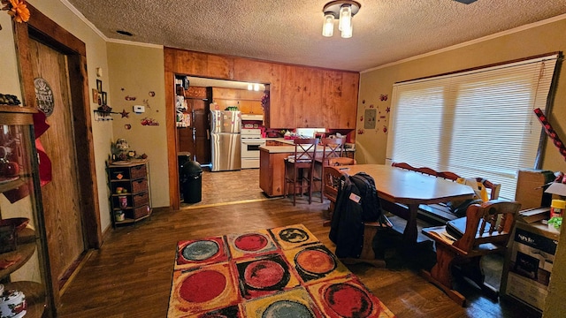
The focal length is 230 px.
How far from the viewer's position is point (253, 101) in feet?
23.5

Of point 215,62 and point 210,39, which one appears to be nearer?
point 210,39

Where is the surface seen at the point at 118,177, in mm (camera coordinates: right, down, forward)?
(-1973, 217, 2754)

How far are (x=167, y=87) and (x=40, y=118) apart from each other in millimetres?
2025

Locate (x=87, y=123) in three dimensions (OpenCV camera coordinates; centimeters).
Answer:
(-191, -35, 224)

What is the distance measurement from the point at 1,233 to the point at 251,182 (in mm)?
4107

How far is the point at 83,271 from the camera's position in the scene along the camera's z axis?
2.02m

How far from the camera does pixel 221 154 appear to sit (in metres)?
6.32

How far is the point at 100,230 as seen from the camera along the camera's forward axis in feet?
7.98

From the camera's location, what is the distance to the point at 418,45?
113 inches

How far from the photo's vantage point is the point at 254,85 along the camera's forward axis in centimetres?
591

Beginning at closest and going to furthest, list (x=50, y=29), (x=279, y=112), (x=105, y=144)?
(x=50, y=29), (x=105, y=144), (x=279, y=112)

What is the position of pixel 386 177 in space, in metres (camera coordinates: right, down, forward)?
(1.14, 0.20, 2.54)

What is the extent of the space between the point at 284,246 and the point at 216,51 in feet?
9.27

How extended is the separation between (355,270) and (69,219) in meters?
2.66

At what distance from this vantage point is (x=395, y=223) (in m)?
3.12

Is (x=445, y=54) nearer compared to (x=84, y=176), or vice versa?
(x=84, y=176)

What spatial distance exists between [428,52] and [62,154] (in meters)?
4.31

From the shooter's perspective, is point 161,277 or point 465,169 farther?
point 465,169

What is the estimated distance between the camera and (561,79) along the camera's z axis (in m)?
2.08

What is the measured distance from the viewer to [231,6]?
6.56 feet

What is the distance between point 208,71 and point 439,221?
376 cm

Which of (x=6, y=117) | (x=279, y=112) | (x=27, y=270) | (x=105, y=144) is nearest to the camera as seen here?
(x=6, y=117)
